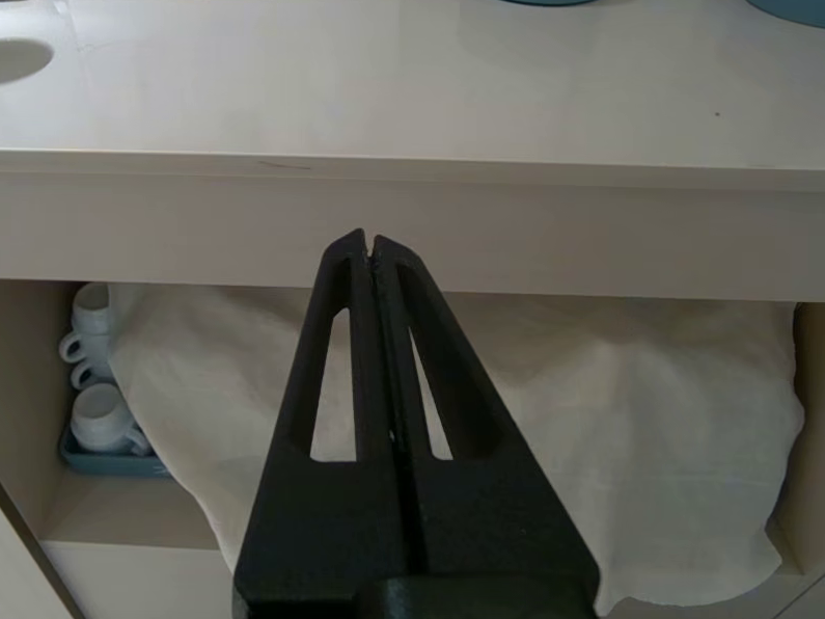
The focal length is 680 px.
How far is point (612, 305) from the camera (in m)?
0.654
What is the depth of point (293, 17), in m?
0.514
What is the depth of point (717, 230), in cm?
38.9
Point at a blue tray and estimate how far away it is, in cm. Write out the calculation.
Location: (118, 465)
Endpoints: (59, 445), (154, 477)
Size in the image = √((154 - 59)² + (477 - 445)²) = 100 px
Actual size ≈ 11.3 cm
Distance from the camera = focal length × actual size / size in the image = 680 × 11.3 / 100 = 76.8 cm
